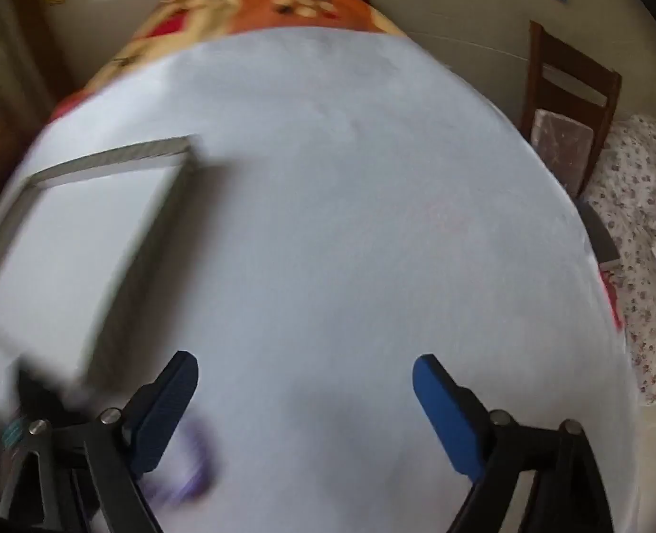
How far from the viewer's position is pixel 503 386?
0.148 metres

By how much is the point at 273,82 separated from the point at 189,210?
0.646 feet

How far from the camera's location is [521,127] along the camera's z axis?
611 mm

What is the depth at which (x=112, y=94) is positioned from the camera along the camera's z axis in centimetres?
29.4

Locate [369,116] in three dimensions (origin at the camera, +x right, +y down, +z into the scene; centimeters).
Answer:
(4.8, -16.2, 28.3)

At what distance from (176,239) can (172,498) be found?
18.6 centimetres

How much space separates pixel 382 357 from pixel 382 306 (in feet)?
0.104

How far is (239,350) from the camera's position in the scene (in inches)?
6.40

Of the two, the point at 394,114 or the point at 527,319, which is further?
the point at 394,114

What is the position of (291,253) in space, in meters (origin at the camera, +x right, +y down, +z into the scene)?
(-0.025, -0.009, 0.197)

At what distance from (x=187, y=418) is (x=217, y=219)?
14.8 centimetres

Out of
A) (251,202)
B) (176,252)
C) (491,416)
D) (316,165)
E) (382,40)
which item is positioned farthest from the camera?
(382,40)

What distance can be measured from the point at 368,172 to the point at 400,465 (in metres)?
0.219

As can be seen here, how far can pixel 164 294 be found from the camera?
0.594ft

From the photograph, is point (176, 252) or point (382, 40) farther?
point (382, 40)

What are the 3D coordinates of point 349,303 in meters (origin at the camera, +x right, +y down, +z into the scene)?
(0.013, 0.023, 0.178)

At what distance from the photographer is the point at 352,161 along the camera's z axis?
247 mm

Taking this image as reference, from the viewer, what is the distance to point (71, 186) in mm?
256

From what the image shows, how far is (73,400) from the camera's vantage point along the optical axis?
134 mm

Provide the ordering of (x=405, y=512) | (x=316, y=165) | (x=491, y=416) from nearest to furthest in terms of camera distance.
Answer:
1. (x=491, y=416)
2. (x=405, y=512)
3. (x=316, y=165)

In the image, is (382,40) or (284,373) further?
(382,40)

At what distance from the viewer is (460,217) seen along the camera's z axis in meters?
0.215

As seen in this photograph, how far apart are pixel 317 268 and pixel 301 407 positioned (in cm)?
8.9
